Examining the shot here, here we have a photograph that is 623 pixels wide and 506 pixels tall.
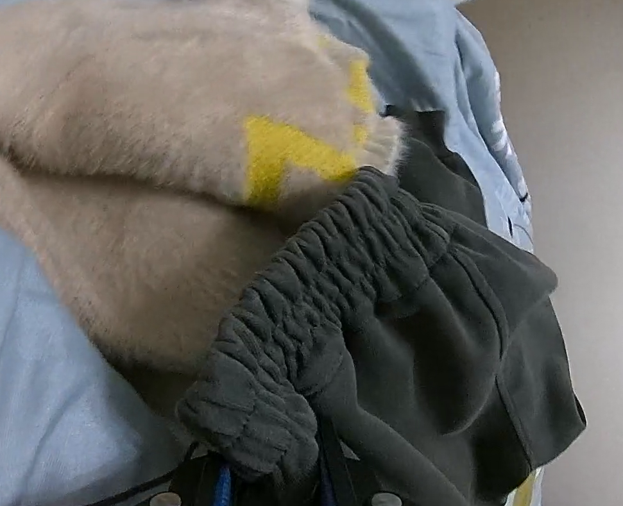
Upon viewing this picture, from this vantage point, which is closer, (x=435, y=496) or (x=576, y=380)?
(x=435, y=496)

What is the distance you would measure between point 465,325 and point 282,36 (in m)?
0.143

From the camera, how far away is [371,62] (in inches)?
14.15

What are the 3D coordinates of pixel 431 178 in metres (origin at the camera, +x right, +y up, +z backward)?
(0.109, 0.070, -0.344)

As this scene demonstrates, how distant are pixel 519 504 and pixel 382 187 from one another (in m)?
0.681

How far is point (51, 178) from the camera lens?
10.4 centimetres

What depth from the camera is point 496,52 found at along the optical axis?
2.049 meters

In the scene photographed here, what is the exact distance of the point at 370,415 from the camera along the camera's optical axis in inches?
4.30

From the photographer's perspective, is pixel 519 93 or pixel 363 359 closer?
pixel 363 359

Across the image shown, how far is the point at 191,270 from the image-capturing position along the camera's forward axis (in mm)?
122

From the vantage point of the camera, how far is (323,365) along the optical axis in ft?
0.347

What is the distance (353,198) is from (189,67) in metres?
0.073

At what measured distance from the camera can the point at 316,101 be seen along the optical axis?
0.150 metres

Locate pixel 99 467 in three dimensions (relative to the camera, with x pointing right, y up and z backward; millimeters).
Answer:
(-52, -52, -76)

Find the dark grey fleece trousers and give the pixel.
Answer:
(432, 337)

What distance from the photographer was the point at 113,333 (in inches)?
4.29

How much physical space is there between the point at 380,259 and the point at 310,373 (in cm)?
4.2

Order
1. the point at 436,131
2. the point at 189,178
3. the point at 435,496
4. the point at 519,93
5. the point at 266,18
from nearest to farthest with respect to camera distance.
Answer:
the point at 435,496 < the point at 189,178 < the point at 266,18 < the point at 436,131 < the point at 519,93
